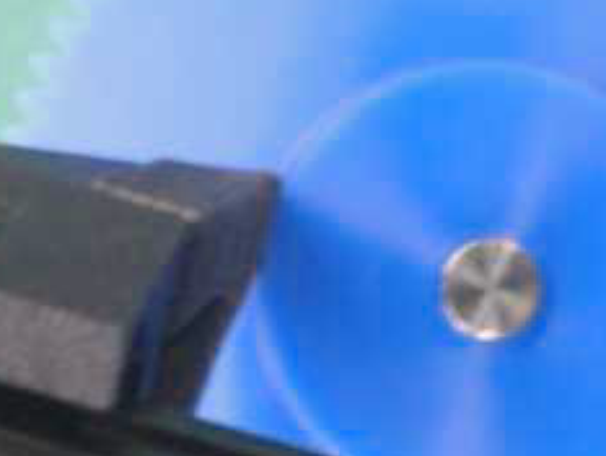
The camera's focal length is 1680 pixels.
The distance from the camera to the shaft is 7 in.
